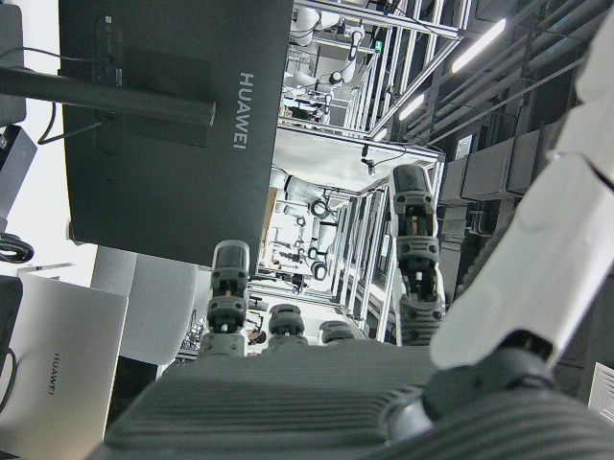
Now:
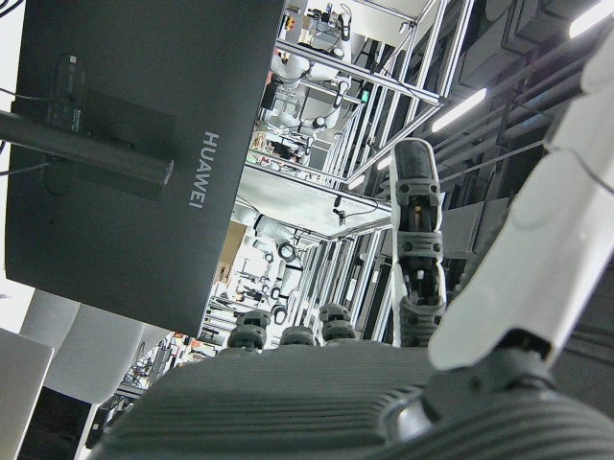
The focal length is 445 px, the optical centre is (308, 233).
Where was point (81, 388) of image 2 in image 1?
[146, 352]
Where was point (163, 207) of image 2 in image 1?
[209, 152]
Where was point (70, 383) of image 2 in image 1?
[135, 349]
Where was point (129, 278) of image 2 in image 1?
[186, 225]
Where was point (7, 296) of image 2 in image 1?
[73, 264]
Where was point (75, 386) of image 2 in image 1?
[140, 351]
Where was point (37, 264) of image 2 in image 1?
[101, 222]
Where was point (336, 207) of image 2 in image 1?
[364, 157]
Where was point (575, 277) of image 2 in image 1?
on the gripper
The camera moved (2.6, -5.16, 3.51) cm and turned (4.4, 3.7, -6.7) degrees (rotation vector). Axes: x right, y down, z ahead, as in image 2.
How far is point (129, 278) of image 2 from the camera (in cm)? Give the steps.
In image 1: (186, 225)
Lens distortion: small
Corrected for the turn = (186, 225) rotated by (-4.4, -3.7, 6.7) degrees = (154, 243)
Parallax in y = 243 - 278 = -35 px
Pixels from centre = 243 - 233 = 10 px
Depth = (focal length * move down - pixels from centre * move ahead) / parallax = (445 * (-5.16) - 10 * 3.51) / (-35) = (-2296.2 - 35.1) / (-35) = -2331.3 / (-35) = 66.6 cm
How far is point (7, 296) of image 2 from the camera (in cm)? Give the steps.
In image 1: (73, 264)
Lens distortion: small
Corrected for the turn = (73, 264) rotated by (-4.4, -3.7, 6.7) degrees = (29, 270)
Parallax in y = 270 - 296 = -26 px
Pixels from centre = 270 - 233 = 37 px
Depth = (focal length * move down - pixels from centre * move ahead) / parallax = (445 * (-5.16) - 37 * 3.51) / (-26) = (-2296.2 - 129.87) / (-26) = -2426.07 / (-26) = 93.3 cm
